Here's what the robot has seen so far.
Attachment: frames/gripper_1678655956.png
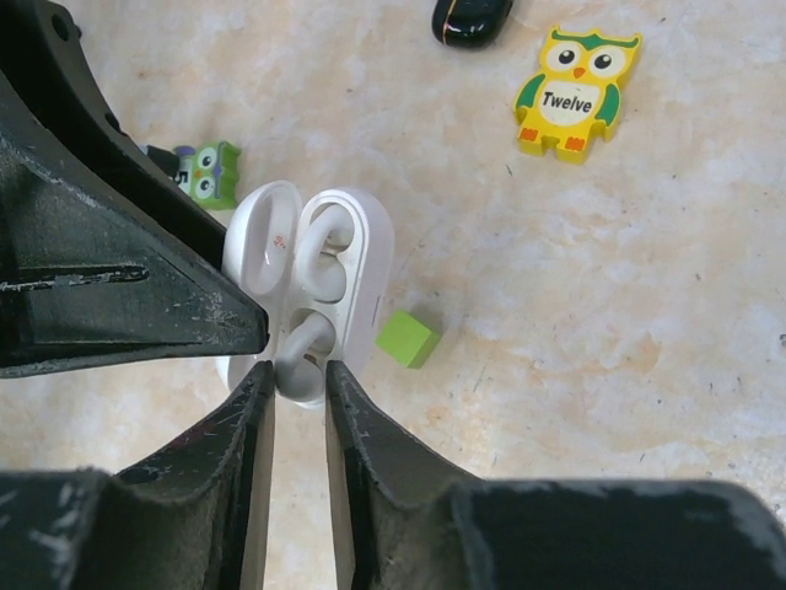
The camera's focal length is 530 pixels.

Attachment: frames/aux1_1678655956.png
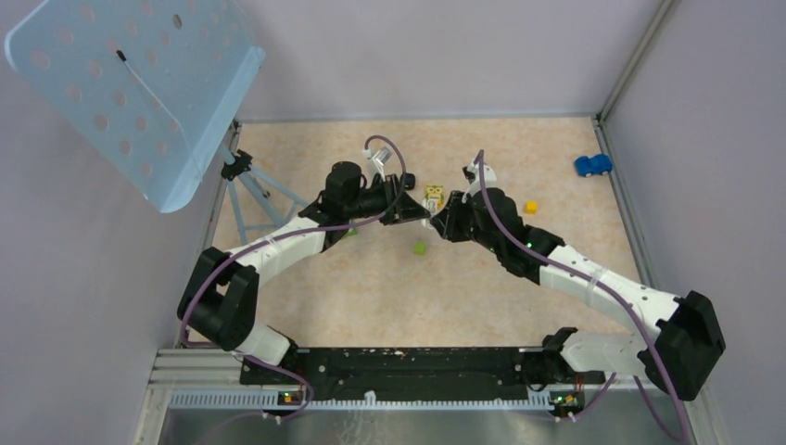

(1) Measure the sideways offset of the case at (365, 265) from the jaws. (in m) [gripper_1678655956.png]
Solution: It comes to 0.018m to the right.
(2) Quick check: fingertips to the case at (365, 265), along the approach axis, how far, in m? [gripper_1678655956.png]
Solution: 0.019m along the approach axis.
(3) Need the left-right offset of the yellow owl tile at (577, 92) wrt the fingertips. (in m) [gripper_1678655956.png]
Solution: Approximately 0.148m to the right.
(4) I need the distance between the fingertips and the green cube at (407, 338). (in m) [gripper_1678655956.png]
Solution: 0.163m in a straight line.
